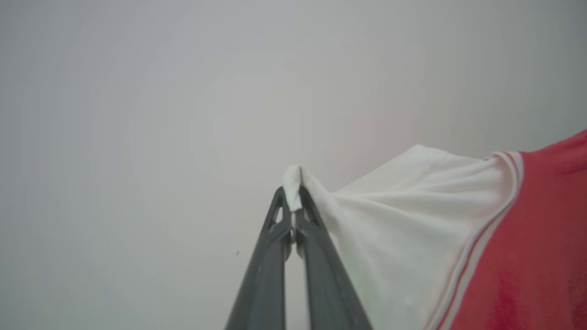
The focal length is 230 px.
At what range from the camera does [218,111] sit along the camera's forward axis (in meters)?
0.372
